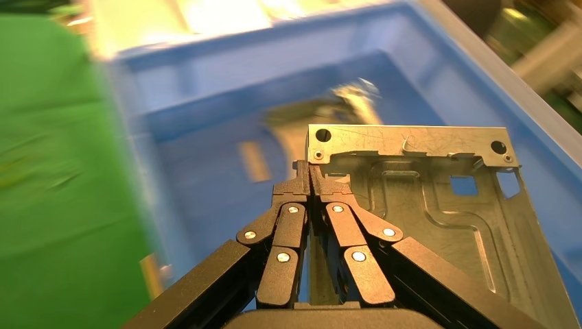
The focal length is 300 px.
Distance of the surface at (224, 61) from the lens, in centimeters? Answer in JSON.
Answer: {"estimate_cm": 31.4}
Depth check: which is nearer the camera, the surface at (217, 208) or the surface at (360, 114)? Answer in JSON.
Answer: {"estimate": "surface at (217, 208)"}
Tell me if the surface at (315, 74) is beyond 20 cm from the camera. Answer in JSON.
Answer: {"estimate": true}
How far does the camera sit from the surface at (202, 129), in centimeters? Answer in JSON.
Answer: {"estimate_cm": 31.4}
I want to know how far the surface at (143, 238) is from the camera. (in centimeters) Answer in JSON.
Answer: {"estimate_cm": 49.3}
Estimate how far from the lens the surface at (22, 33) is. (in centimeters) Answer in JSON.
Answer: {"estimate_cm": 63.6}
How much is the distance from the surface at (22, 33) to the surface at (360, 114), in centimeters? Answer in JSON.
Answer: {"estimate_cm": 75.7}
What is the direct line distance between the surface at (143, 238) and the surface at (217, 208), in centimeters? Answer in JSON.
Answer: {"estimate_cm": 28.9}
